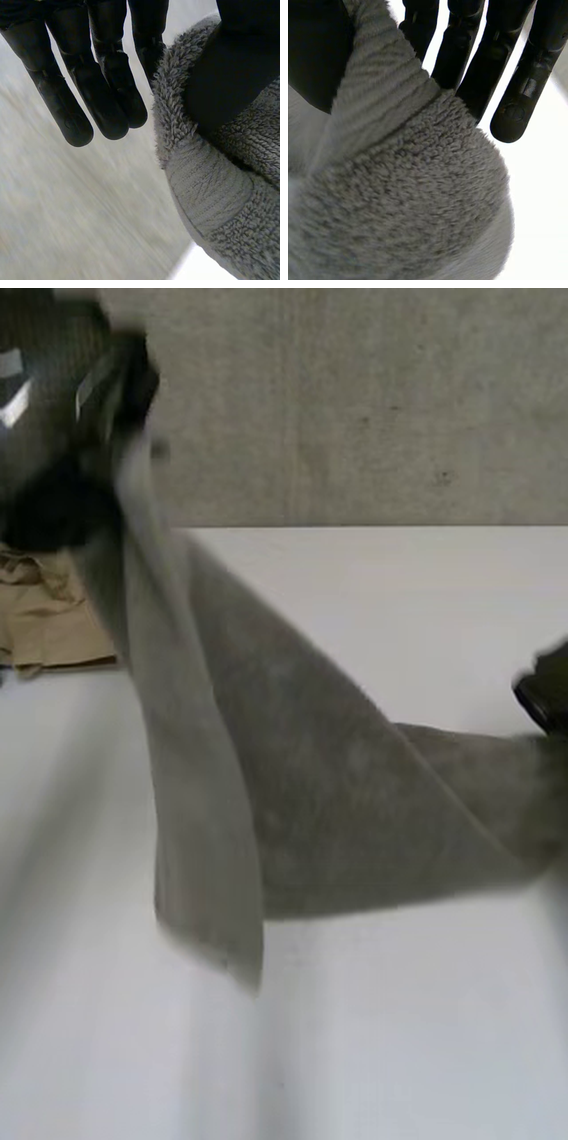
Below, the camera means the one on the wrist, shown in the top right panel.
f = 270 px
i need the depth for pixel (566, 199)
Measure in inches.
Pixel (566, 199) sits about 15.5 in away.
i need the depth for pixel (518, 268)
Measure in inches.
Pixel (518, 268) sits about 11.0 in away.
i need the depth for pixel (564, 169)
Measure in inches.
Pixel (564, 169) sits about 17.1 in away.
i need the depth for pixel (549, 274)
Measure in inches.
Pixel (549, 274) sits about 11.8 in away.
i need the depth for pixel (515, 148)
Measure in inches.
Pixel (515, 148) sits about 15.0 in away.
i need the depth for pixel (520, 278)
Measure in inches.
Pixel (520, 278) sits about 10.8 in away.
